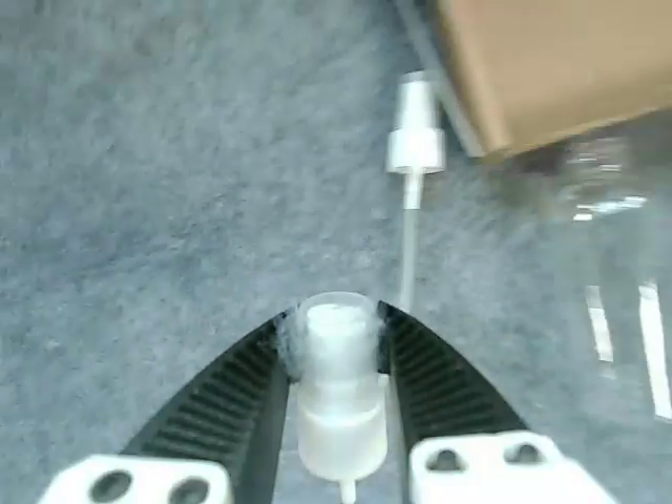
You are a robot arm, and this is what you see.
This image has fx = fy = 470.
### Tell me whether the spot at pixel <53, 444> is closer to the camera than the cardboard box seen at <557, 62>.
nope

